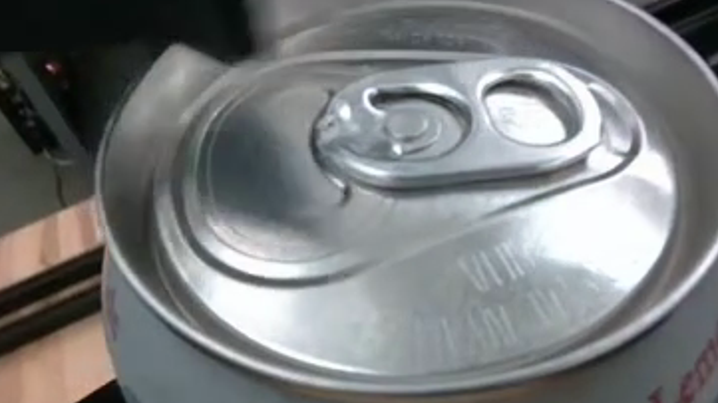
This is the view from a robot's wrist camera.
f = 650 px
For pointing at the silver-topped can at pixel [420, 199], the required shift in the wrist image is up.
